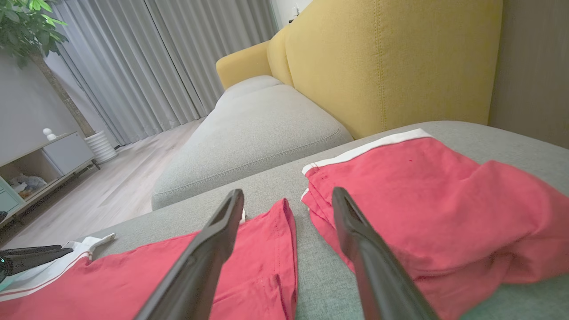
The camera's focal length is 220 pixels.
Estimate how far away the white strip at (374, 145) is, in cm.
24.6
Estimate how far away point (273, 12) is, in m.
3.005
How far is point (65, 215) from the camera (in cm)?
159.3
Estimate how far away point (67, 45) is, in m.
2.796
